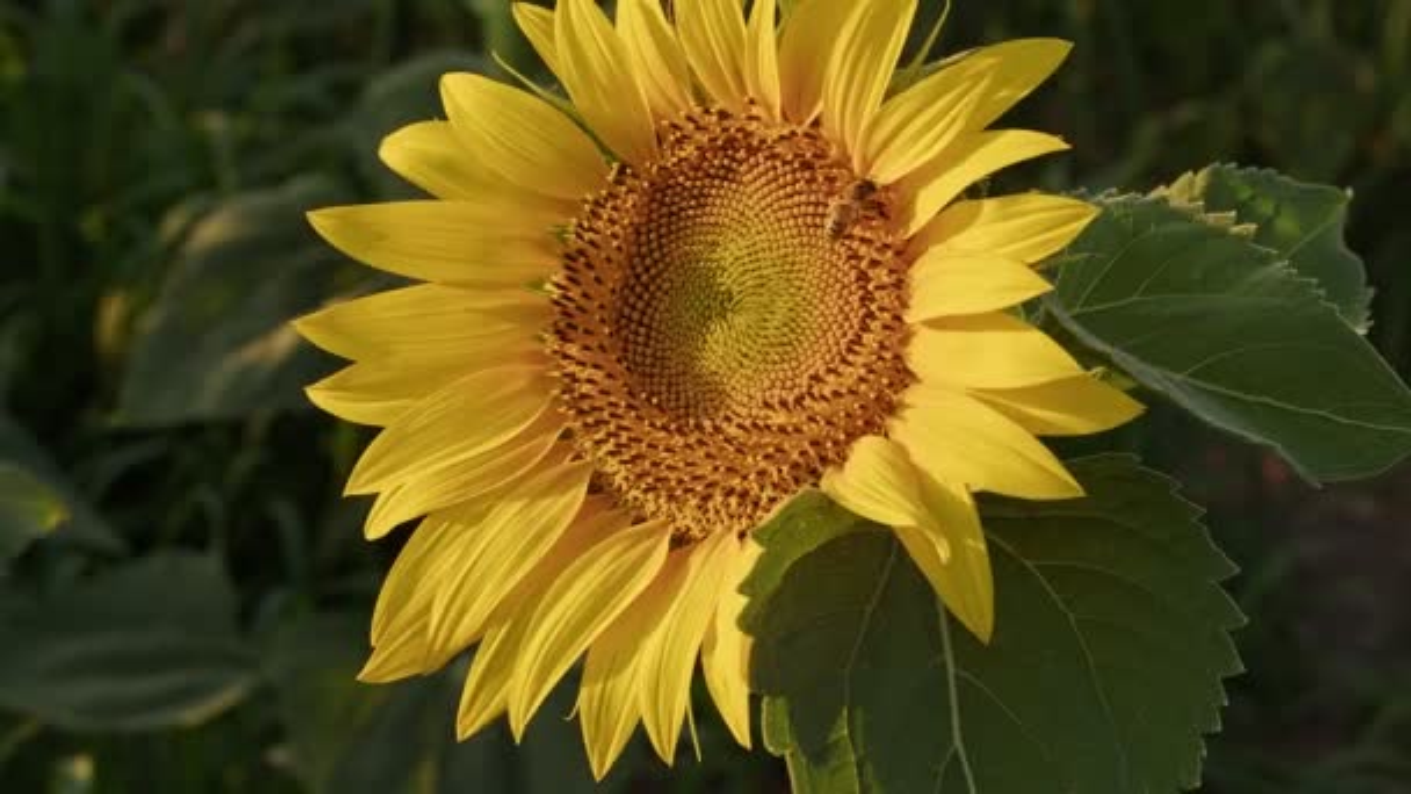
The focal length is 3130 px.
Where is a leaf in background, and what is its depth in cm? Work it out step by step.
Location: (235, 314)
Endpoints: (158, 426), (326, 182)
Size in pixels = √((326 − 158)² + (426 − 182)²) = 296 px
True size ≈ 9.7 cm
Distance = focal length × true size / size in pixels = 3130 × 9.7 / 296 = 102.6 cm
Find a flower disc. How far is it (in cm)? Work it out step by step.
Location: (727, 319)
Endpoints: (676, 532), (778, 124)
Size in pixels = √((778 − 676)² + (532 − 124)²) = 421 px
True size ≈ 9.9 cm
Distance = focal length × true size / size in pixels = 3130 × 9.9 / 421 = 73.6 cm
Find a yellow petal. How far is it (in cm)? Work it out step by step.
Location: (425, 321)
Endpoints: (300, 330), (551, 312)
Size in pixels = √((551 − 300)² + (330 − 312)²) = 252 px
True size ≈ 5.8 cm
Distance = focal length × true size / size in pixels = 3130 × 5.8 / 252 = 72.0 cm
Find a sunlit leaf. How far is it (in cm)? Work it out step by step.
Location: (1291, 226)
Endpoints: (1205, 168), (1370, 291)
Size in pixels = √((1370 − 1205)² + (291 − 168)²) = 206 px
True size ≈ 5.0 cm
Distance = focal length × true size / size in pixels = 3130 × 5.0 / 206 = 76.0 cm
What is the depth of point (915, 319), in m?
0.693
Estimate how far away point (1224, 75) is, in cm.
116.5
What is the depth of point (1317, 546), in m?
1.109
